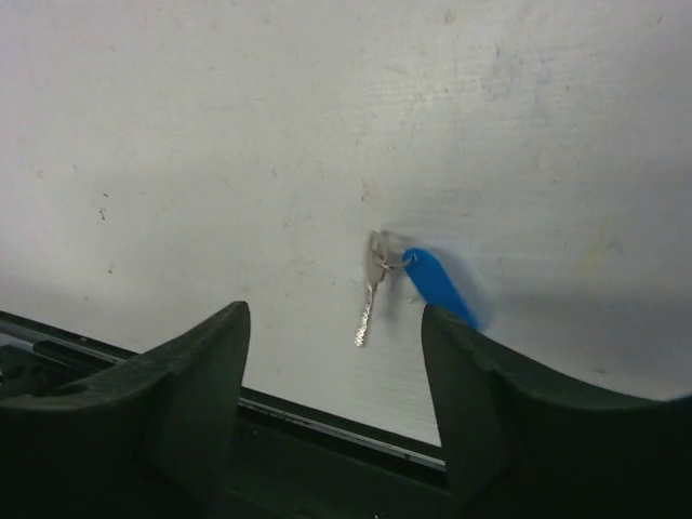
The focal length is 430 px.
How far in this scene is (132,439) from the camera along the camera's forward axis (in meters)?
0.065

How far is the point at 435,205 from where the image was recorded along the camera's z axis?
18.5cm

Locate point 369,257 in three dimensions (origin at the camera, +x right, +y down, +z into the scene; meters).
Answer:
(0.012, 0.000, 0.207)

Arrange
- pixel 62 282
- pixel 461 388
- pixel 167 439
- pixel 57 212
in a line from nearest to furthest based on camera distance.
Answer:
pixel 167 439 → pixel 461 388 → pixel 57 212 → pixel 62 282

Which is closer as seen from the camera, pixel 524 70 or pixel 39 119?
pixel 524 70

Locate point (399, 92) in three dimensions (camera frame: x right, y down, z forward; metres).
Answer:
(0.024, -0.071, 0.182)

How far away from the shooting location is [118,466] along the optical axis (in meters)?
0.061

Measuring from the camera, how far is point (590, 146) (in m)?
0.151

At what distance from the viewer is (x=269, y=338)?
25.5 cm

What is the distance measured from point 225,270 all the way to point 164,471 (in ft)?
0.629

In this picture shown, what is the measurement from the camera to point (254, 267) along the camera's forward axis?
0.248m

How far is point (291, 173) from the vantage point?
0.220 meters

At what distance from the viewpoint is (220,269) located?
26.3 centimetres

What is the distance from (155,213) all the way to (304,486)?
20.2 centimetres

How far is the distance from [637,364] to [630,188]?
0.218 ft

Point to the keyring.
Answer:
(386, 260)

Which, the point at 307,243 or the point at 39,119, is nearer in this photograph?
the point at 307,243

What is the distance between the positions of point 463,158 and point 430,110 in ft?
0.079
